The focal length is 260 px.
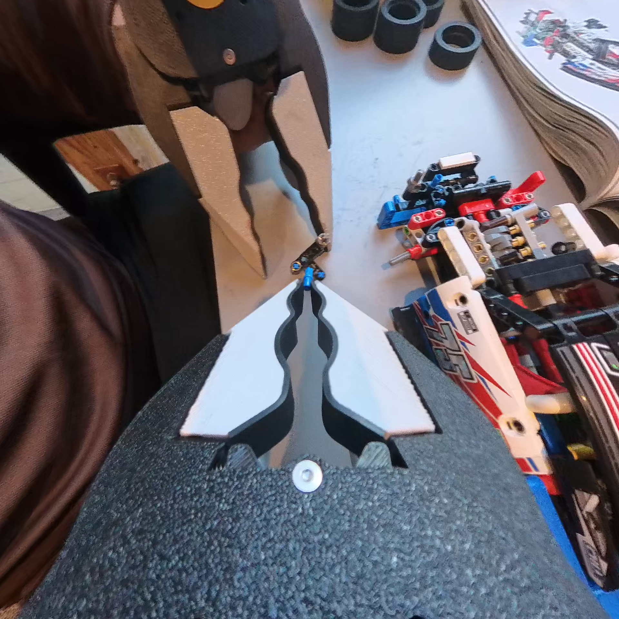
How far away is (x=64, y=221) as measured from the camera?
0.310m

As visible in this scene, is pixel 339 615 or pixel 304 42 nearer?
pixel 339 615

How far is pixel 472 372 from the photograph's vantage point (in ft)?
0.444

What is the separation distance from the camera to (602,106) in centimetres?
19.0

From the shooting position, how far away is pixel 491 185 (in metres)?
0.171

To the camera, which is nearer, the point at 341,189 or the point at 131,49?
the point at 131,49

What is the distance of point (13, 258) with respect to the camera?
0.177 m

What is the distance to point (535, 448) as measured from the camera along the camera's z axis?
117mm

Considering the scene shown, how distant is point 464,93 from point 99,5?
28.9cm

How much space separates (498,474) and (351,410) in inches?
1.31

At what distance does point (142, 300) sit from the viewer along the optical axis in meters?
0.273

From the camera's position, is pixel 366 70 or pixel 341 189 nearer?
pixel 341 189

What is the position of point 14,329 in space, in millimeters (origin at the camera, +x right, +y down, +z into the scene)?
(-185, 13, 163)

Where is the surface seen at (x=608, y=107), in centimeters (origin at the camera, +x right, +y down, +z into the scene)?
(21.7, -14.7, 18.9)

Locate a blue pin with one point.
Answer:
(307, 278)

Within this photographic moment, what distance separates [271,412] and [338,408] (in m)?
0.018

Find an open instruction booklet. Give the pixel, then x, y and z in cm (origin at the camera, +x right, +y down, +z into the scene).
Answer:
[569,83], at (21.0, -18.2, 21.0)

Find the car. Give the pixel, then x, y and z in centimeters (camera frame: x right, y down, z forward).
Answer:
[502, 301], at (9.6, -0.4, 12.9)

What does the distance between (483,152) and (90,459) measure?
15.35 inches

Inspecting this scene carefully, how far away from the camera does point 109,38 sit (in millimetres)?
184
